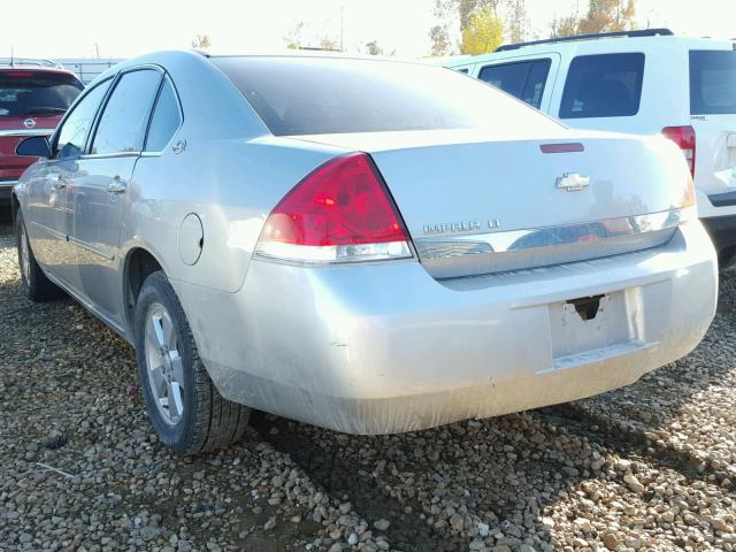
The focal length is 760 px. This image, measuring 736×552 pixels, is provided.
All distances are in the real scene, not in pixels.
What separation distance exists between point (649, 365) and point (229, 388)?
4.72ft

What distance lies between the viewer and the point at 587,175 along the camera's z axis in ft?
8.14

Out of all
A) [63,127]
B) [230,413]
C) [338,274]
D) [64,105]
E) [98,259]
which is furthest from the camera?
[64,105]

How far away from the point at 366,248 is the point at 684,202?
4.50 feet

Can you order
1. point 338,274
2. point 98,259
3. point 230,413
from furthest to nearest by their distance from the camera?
point 98,259 → point 230,413 → point 338,274

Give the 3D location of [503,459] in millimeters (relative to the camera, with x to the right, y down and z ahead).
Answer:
(518, 703, 2912)

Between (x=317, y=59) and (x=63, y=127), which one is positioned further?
(x=63, y=127)

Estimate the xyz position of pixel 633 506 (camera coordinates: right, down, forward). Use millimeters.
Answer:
(899, 782, 2574)

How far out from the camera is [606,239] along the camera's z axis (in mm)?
2535

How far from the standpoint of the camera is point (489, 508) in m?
2.56

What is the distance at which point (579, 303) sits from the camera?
2.39m

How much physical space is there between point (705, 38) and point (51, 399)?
4.78 m

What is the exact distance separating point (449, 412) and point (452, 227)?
0.55 meters

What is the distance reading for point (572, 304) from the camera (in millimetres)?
2373

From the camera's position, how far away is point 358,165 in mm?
2217

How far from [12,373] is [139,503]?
1735 mm

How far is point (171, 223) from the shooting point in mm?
2721

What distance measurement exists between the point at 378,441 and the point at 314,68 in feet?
5.10

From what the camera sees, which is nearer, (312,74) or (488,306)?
(488,306)

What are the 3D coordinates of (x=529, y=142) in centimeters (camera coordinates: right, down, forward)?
(52, -43, 245)

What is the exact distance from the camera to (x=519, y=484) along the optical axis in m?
2.72

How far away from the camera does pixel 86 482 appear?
281 centimetres

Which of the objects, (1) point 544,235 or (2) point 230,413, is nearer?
(1) point 544,235
